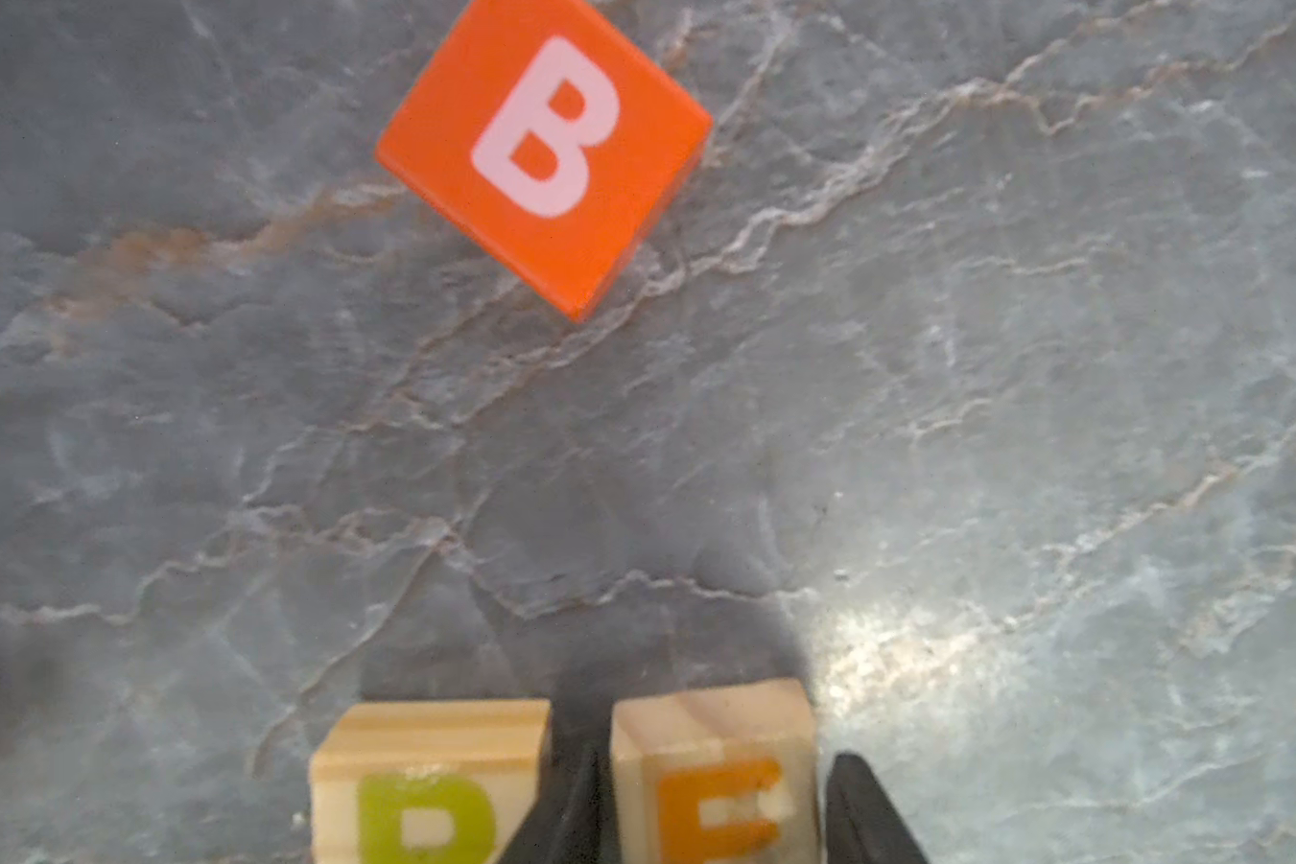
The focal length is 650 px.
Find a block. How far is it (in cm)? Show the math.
Location: (544, 137)
Edge pixels: (465, 231), (624, 37)
Apparent span = sqrt((624 - 465)^2 + (231 - 37)^2) = 251 px
Real span ≈ 2.9 cm
Depth = focal length * real span / apparent span = 650 * 2.9 / 251 = 7.5 cm
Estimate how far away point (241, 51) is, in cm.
8.5
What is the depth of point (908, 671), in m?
0.10
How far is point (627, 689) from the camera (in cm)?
10.1
